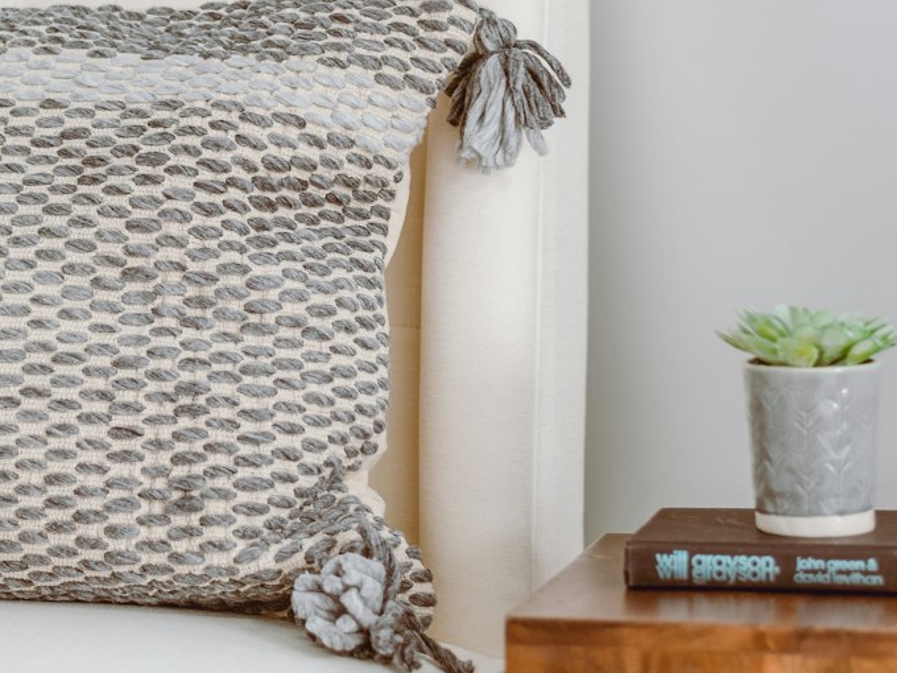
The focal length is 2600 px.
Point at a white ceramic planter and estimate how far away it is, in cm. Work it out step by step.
Location: (813, 446)
Endpoints: (810, 367), (818, 536)
Size in the image = √((818 − 810)² + (536 − 367)²) = 169 px
Physical size ≈ 9.6 cm
Depth = focal length × physical size ÷ size in the image = 2600 × 9.6 ÷ 169 = 147.7 cm
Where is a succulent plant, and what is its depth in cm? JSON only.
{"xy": [810, 337], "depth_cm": 150.1}
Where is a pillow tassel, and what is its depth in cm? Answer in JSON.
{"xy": [370, 610], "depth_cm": 149.6}
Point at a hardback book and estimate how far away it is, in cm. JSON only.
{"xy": [811, 558], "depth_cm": 143.4}
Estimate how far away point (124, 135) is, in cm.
164.2
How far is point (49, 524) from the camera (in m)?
1.56
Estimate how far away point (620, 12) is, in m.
1.98
